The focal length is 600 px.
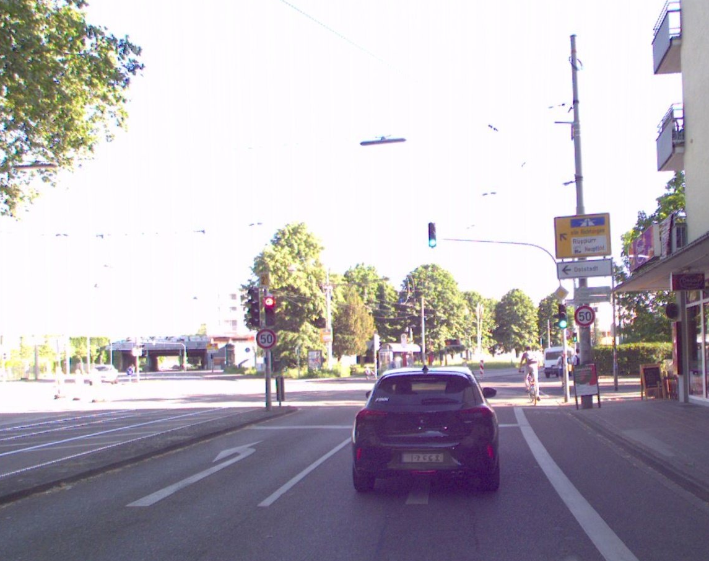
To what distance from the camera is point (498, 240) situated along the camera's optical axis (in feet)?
65.7

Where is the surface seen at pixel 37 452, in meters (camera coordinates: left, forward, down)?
(5.45, 11.12, 3.02)

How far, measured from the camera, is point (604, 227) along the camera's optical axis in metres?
16.2

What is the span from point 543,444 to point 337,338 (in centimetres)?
5406

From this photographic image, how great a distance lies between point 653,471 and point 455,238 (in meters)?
13.7

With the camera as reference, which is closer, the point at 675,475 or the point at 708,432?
the point at 675,475

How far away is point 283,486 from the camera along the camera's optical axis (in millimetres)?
7176

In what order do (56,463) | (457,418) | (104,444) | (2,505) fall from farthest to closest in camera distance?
(104,444) > (56,463) > (2,505) > (457,418)

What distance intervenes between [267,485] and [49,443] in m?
7.19

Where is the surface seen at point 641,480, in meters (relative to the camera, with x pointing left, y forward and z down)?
(-3.49, 6.65, 2.38)

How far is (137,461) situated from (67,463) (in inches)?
36.3

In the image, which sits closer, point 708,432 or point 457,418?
point 457,418

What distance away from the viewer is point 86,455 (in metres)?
10.2

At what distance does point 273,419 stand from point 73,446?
200 inches

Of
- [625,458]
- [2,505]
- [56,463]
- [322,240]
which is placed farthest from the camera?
[322,240]

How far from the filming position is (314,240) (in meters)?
61.6

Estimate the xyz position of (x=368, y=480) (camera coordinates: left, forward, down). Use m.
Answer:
(-0.18, 6.70, 2.26)

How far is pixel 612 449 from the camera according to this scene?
8.91 meters

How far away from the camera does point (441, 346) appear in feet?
249

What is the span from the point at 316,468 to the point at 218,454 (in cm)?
244

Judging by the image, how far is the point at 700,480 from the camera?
19.7ft

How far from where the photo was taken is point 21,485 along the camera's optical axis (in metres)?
7.39

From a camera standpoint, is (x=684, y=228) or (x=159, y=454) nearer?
(x=159, y=454)
